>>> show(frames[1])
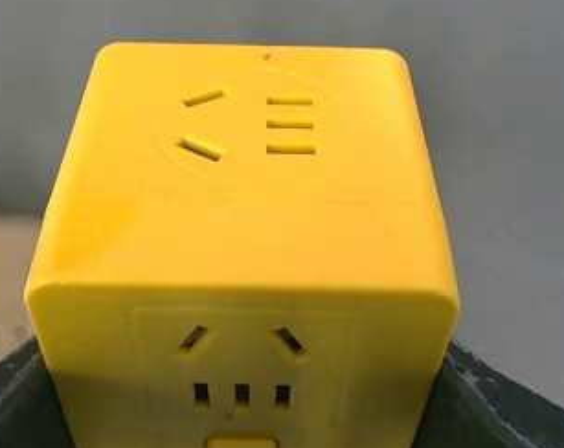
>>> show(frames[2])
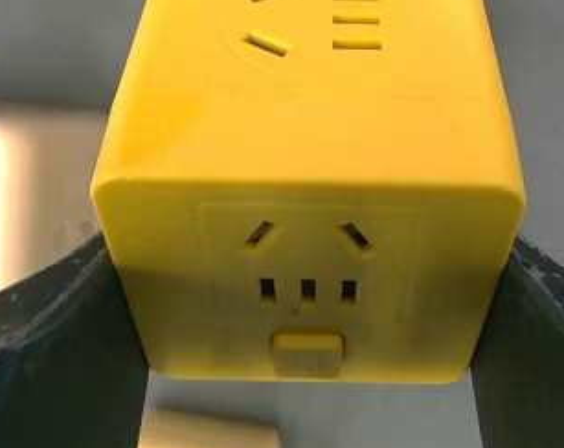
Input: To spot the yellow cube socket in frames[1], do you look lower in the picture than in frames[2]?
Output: yes
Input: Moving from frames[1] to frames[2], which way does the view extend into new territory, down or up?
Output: down
